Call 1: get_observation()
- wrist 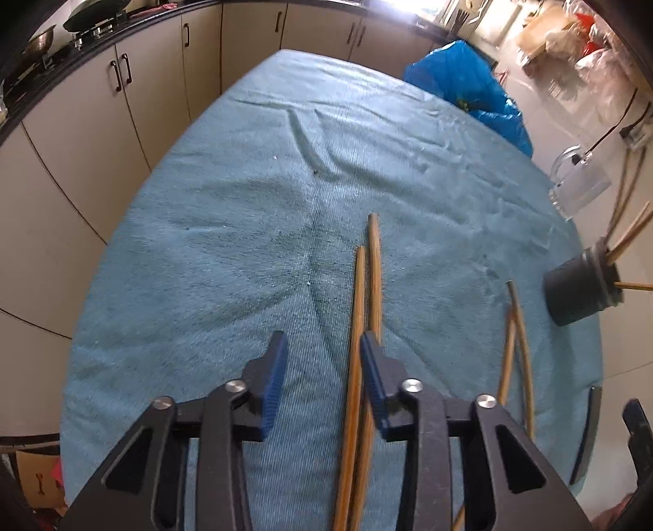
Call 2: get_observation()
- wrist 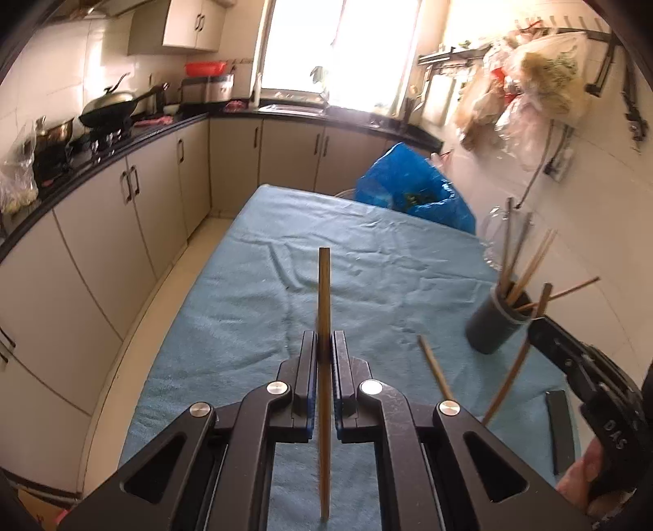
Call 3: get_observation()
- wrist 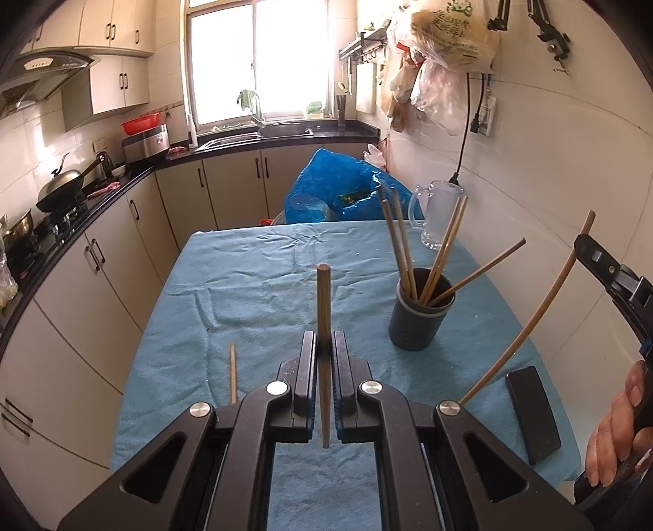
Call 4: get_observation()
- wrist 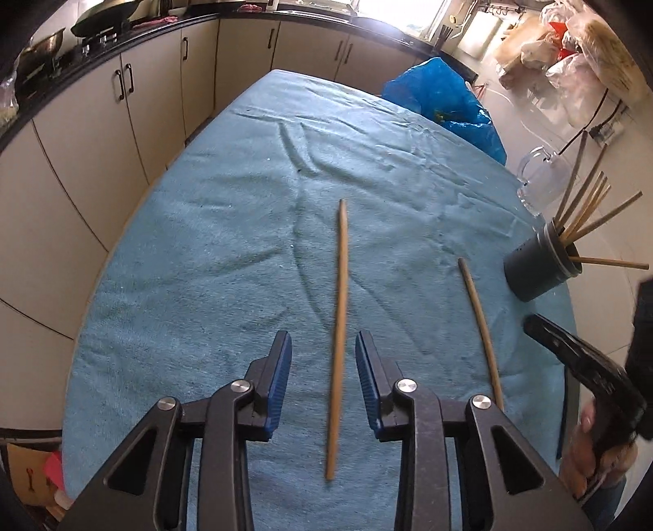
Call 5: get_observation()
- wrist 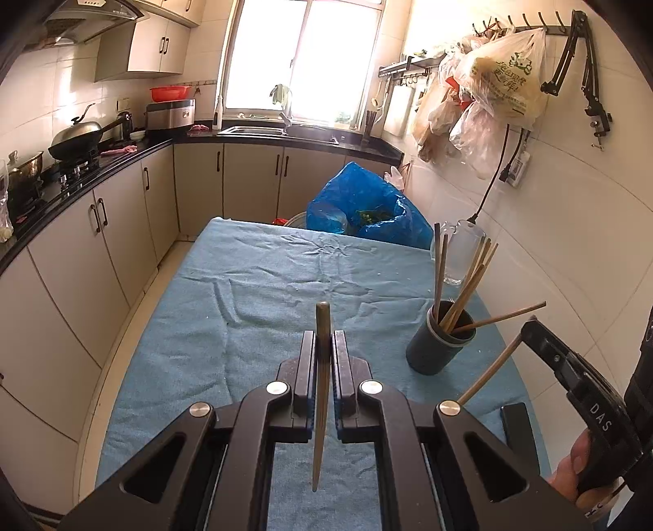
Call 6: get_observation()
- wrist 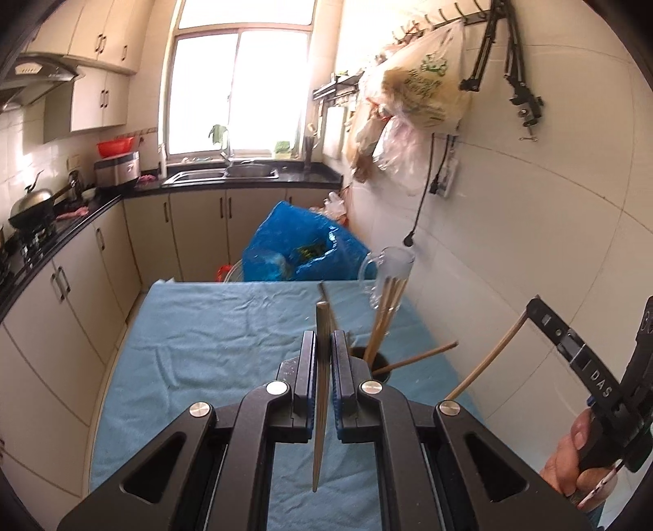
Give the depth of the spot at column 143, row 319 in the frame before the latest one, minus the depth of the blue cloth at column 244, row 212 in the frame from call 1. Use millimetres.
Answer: 926 mm
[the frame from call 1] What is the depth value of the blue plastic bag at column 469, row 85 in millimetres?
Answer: 480 mm
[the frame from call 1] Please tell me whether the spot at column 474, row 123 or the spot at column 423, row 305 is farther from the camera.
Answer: The spot at column 474, row 123
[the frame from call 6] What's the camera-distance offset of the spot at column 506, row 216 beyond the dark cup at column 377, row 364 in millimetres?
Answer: 62 mm
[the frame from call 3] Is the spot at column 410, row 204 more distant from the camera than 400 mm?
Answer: Yes
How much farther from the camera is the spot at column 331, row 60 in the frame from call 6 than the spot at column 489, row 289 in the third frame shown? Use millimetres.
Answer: 997 mm
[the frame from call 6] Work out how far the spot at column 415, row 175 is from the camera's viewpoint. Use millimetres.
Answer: 698 mm
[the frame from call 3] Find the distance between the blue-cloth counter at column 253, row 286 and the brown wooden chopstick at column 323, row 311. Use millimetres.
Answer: 377 mm
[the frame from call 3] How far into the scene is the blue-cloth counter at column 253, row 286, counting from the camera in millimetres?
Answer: 463 mm
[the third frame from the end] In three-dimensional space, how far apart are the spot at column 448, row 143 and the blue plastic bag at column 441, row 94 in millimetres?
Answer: 363 mm
